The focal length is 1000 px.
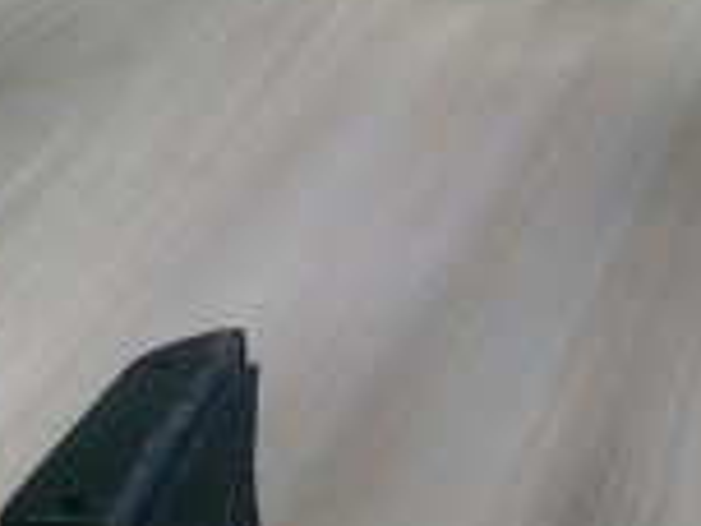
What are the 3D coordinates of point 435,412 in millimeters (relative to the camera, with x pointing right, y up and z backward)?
(16, -28, -185)

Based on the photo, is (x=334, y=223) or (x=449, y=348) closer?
(x=449, y=348)

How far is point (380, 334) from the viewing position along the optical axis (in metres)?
0.196

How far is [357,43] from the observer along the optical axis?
0.250 m

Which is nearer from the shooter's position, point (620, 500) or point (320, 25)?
point (620, 500)

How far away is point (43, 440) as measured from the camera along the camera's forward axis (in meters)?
0.185

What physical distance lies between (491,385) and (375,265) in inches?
1.44

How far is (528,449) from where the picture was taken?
17.9 centimetres

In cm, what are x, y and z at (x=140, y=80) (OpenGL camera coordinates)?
(-4.8, 4.2, -24.4)

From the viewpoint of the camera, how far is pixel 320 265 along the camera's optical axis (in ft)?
0.681

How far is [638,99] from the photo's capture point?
0.770ft

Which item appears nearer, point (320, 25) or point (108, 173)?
point (108, 173)

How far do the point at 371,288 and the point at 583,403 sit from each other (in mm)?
49

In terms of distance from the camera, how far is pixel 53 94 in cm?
24.1

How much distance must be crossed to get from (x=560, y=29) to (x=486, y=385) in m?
0.107

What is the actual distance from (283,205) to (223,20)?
0.207 ft

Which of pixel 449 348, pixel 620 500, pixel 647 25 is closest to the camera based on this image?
pixel 620 500

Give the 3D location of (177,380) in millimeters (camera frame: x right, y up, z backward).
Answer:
(-15, -11, -92)

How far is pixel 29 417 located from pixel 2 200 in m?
0.055

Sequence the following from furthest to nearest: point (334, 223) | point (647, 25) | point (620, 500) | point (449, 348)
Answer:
1. point (647, 25)
2. point (334, 223)
3. point (449, 348)
4. point (620, 500)

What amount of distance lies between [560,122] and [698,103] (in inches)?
1.36

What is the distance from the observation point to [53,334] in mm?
199

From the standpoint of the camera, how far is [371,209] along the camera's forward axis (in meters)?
0.216
